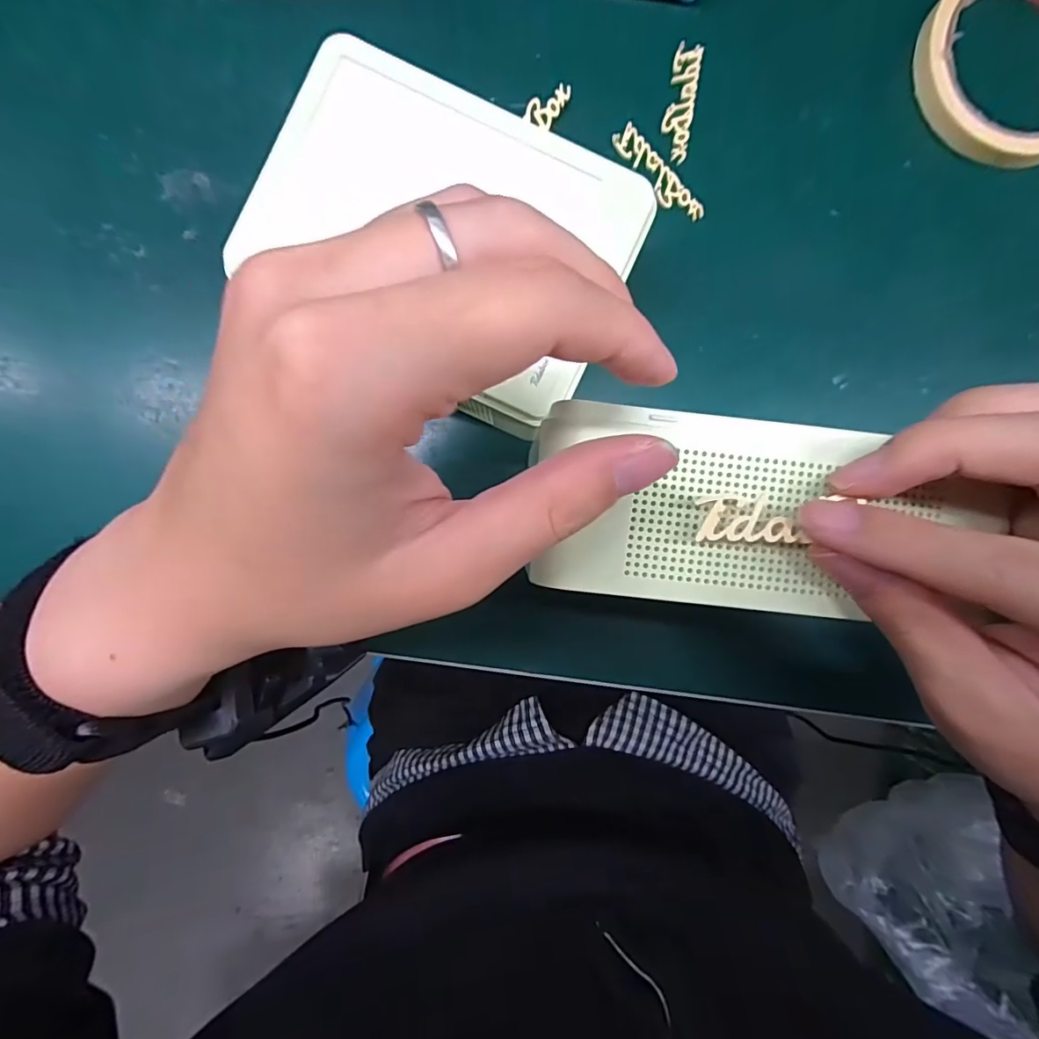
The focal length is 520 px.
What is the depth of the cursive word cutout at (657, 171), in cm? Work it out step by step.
Endpoints: (620, 131), (694, 221)
Real span ≈ 5.6 cm
Span in the image = √((694 − 620)² + (221 − 131)²) = 117 px
Depth = focal length × real span ÷ span in the image = 520 × 5.6 ÷ 117 = 24.9 cm
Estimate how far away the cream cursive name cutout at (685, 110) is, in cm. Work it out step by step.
Endpoints: (695, 45), (674, 164)
Real span ≈ 5.8 cm
Span in the image = √((695 − 674)² + (164 − 45)²) = 121 px
Depth = focal length × real span ÷ span in the image = 520 × 5.8 ÷ 121 = 24.9 cm
